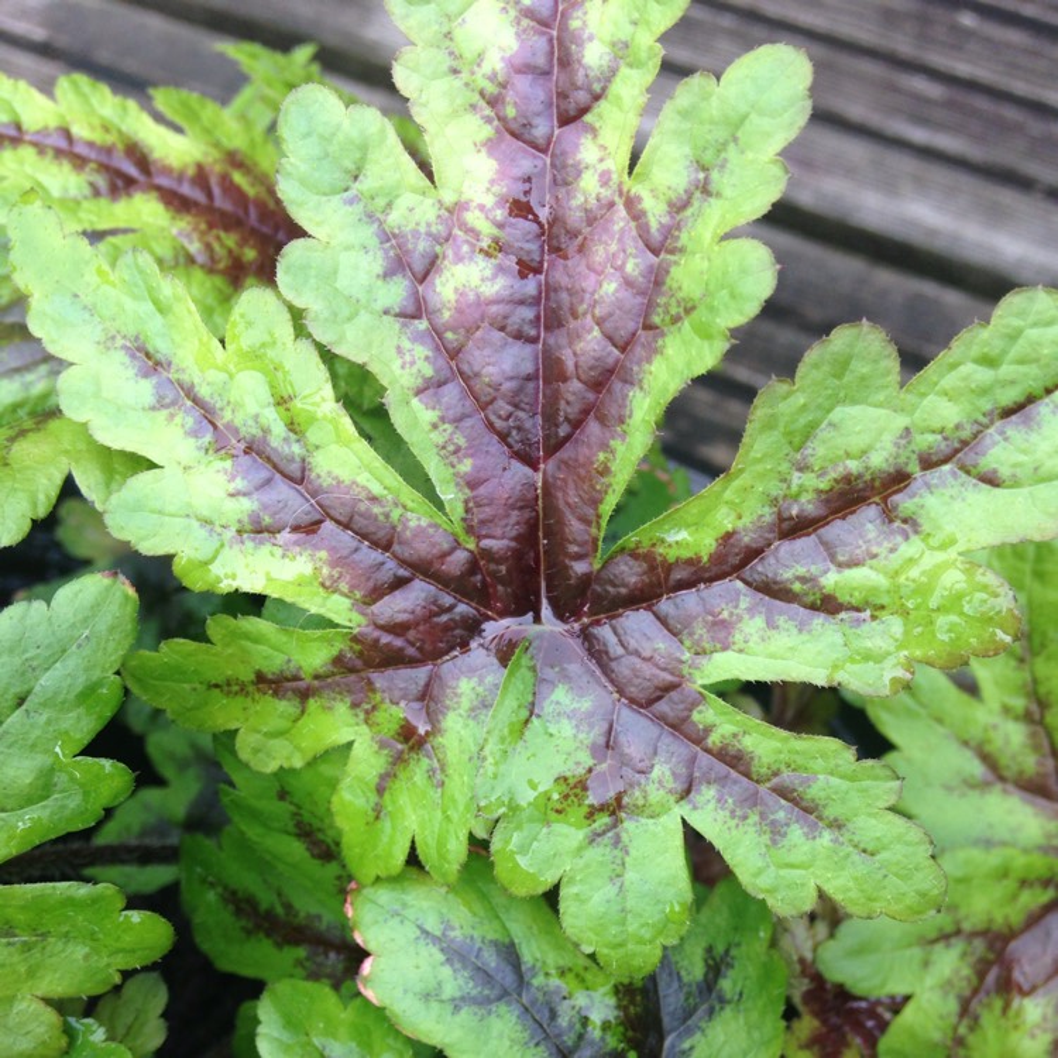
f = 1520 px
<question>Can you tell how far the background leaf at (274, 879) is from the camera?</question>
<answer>The background leaf at (274, 879) sits about 18.2 centimeters away.</answer>
